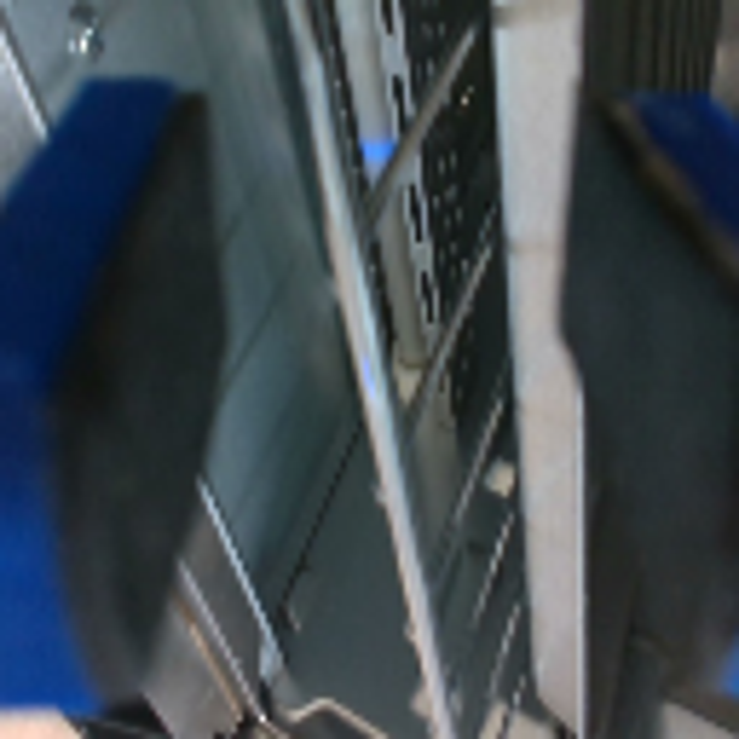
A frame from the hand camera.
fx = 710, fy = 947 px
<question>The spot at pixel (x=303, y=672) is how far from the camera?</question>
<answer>21.0 centimetres</answer>
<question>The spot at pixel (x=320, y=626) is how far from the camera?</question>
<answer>21.7 centimetres</answer>
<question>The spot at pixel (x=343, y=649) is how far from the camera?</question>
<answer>21.1 centimetres</answer>
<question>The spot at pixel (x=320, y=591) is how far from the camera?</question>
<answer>22.3 centimetres</answer>
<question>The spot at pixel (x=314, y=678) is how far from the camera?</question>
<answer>20.8 centimetres</answer>
